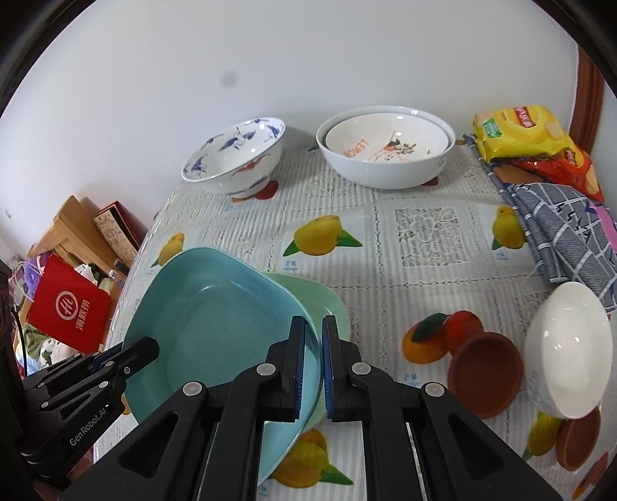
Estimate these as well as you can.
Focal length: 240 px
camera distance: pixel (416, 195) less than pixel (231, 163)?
Yes
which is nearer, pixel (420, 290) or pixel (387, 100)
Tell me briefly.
That's pixel (420, 290).
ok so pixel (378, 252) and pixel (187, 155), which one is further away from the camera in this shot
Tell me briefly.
Pixel (187, 155) is farther.
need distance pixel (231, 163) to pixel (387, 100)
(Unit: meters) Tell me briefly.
I'd say 0.307 meters.
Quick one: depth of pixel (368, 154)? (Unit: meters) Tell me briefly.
Close to 0.337 meters.
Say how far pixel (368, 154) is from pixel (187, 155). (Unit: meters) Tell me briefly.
About 0.383 meters.
